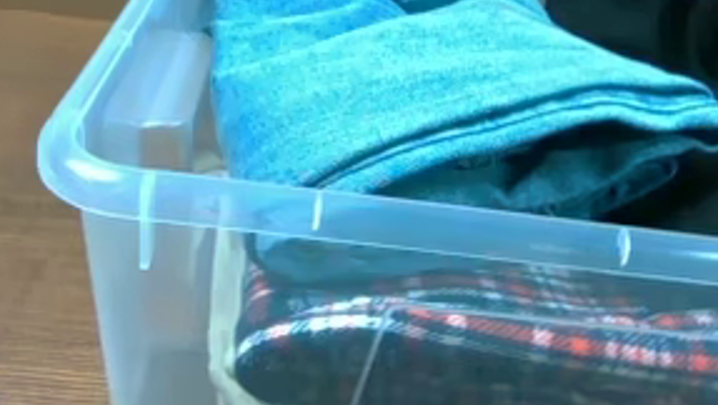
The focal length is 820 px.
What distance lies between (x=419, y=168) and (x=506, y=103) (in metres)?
0.040

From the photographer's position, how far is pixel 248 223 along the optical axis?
7.84 inches

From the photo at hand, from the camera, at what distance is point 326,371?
0.242 m

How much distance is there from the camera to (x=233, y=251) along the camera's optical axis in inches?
8.43

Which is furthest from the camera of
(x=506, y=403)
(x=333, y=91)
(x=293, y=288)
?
(x=333, y=91)

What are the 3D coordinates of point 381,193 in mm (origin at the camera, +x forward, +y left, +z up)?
(250, -7, 3)

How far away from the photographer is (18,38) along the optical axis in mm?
550

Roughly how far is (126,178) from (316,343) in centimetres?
7.4

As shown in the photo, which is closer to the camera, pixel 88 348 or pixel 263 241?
pixel 263 241

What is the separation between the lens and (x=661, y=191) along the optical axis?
28.4 centimetres

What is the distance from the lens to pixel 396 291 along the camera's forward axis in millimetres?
225

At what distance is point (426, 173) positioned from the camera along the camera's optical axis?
0.833 feet

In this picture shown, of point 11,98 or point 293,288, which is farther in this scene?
point 11,98

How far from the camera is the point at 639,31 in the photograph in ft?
1.343

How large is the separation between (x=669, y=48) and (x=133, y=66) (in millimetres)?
272

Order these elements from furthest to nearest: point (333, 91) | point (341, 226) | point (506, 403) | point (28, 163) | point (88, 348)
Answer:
point (28, 163) → point (88, 348) → point (333, 91) → point (506, 403) → point (341, 226)

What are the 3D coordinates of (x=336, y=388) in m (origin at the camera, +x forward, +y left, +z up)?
(0.248, 0.007, -0.055)

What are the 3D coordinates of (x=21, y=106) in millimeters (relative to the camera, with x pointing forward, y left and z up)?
(479, 199, 57)

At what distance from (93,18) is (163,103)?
33.1 cm

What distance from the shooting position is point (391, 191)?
252 millimetres

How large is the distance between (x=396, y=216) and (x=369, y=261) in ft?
0.071

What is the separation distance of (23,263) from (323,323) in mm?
196

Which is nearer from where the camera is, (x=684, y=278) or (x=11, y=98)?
(x=684, y=278)
